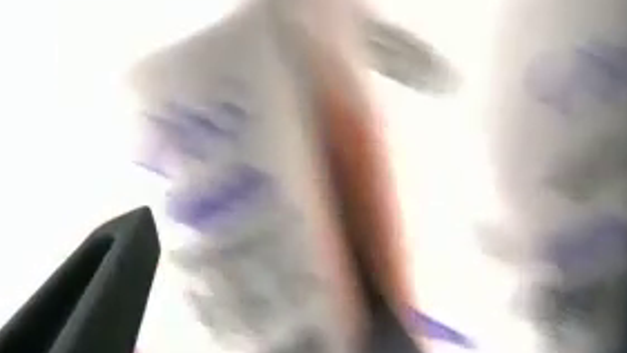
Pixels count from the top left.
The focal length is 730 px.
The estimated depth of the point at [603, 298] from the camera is 21 cm.
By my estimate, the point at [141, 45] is 15 cm from the camera.
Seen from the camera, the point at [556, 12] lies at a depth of 15 cm.
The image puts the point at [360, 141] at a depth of 21 cm.
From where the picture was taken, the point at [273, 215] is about 20 cm away.
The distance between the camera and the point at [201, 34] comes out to 16 cm.
